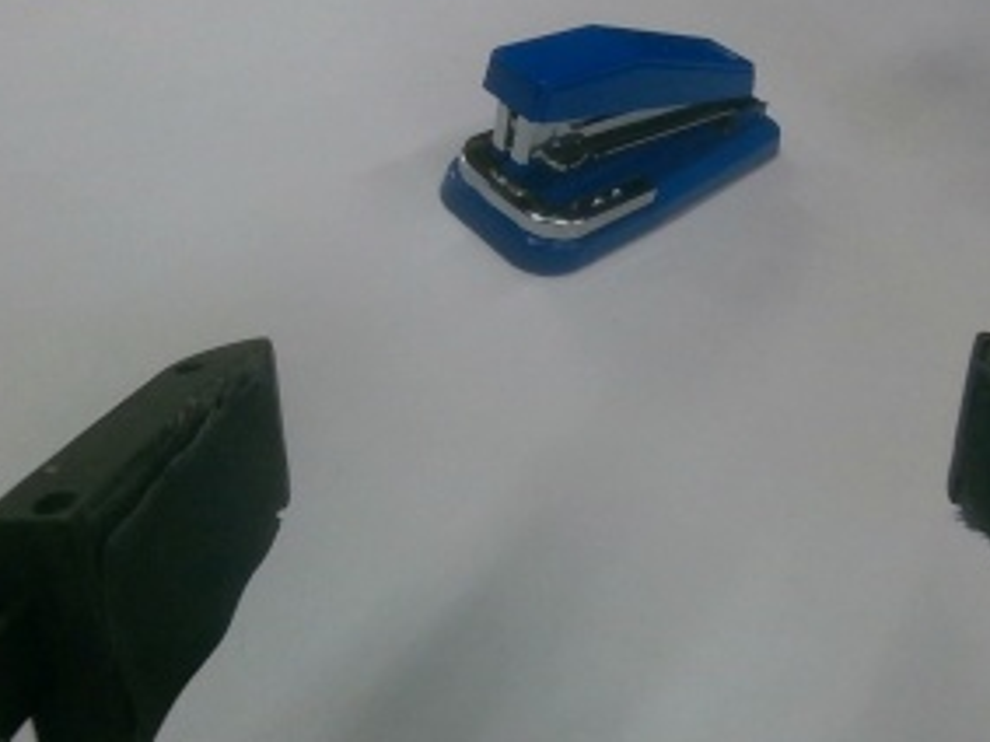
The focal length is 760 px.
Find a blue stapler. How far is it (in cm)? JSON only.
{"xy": [631, 120], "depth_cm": 24.7}
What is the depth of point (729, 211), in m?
0.27
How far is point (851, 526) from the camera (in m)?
0.18
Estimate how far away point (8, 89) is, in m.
0.26
